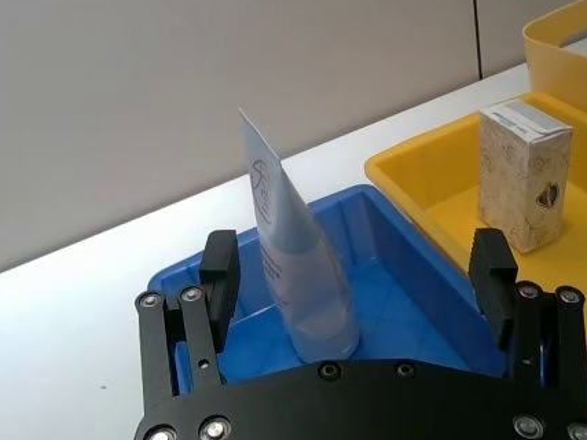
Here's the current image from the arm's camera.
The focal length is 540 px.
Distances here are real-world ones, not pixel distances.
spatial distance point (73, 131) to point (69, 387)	20.9 centimeters
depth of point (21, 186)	48.5 centimeters
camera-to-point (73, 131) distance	47.6 centimeters
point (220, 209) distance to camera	54.2 centimeters
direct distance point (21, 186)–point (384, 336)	33.6 centimeters
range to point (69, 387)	41.9 centimeters
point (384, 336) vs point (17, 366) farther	Point (17, 366)
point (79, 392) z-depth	41.2 centimeters
